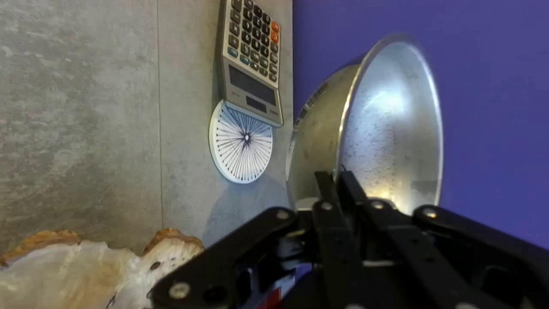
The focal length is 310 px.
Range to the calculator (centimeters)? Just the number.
35.2
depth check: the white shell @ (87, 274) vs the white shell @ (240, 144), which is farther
white shell @ (240, 144)
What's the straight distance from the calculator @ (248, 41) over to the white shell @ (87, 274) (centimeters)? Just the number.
27.1
